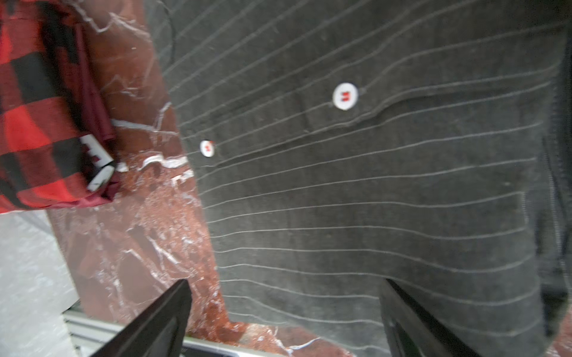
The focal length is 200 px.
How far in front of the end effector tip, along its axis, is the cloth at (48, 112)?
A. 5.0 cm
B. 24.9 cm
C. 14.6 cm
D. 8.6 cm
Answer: C
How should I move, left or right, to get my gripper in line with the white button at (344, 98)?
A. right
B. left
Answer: A
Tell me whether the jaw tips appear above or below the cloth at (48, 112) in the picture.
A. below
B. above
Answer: A
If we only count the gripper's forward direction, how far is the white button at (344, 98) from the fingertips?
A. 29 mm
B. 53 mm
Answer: B
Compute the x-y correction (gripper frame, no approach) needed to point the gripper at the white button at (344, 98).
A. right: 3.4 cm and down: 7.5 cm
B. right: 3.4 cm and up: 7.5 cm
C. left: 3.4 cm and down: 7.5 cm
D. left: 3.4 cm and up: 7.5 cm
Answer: B
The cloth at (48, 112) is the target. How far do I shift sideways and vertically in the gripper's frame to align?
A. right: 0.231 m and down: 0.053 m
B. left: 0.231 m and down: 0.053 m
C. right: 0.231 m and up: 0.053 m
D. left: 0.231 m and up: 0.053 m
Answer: D
